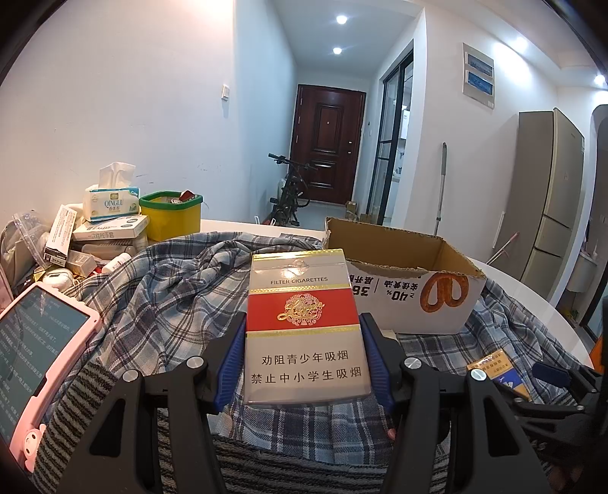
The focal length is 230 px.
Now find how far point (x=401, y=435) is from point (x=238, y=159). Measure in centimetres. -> 178.3 centimeters
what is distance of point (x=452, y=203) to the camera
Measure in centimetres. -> 144.0 centimeters
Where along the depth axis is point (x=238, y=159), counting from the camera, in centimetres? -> 157.4 centimeters
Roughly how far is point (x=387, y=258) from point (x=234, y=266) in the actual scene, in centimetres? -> 25.0 centimeters
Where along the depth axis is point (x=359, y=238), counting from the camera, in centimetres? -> 35.2 centimeters
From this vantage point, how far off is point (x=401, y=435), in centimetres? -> 4.6 centimeters
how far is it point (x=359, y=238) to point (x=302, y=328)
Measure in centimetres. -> 27.0 centimeters
